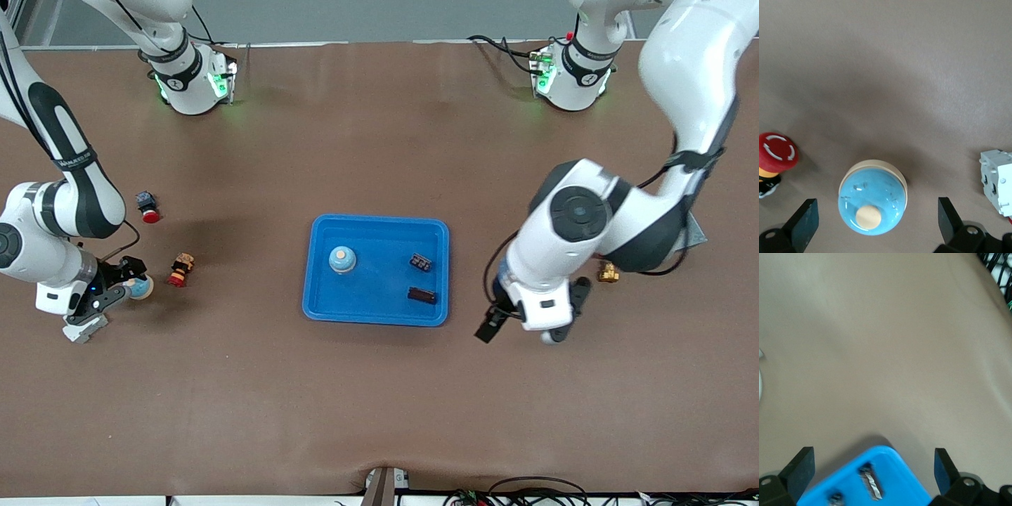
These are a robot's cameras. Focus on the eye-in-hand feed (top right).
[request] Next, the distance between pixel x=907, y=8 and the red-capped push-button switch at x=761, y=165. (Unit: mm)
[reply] ~171 mm
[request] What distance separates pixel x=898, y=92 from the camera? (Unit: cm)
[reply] It's about 17.6 cm away.
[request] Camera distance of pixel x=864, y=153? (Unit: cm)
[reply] About 18.9 cm.
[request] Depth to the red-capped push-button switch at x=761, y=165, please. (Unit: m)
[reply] Somewhere near 0.163 m.
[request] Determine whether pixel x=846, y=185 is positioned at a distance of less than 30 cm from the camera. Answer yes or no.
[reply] yes
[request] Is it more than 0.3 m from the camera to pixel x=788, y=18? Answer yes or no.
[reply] no
